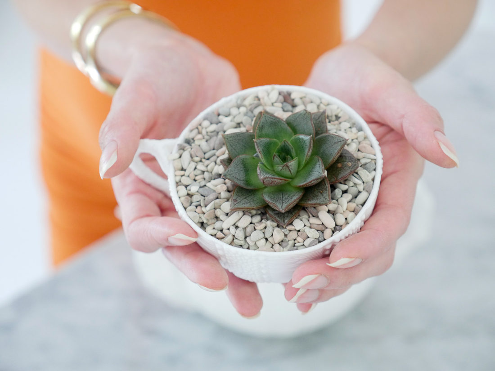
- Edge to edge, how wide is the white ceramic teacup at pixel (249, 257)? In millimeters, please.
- Around 112 millimeters
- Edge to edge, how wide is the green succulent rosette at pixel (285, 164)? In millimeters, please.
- Around 59 millimeters
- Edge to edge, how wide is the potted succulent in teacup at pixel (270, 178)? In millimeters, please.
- Around 115 millimeters
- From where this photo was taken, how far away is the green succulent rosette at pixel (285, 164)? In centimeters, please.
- Around 33.1 centimeters
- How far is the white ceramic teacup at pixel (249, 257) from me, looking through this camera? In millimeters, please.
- Around 329 millimeters
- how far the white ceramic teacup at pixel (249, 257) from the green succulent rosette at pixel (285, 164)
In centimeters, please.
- Around 4.5 centimeters
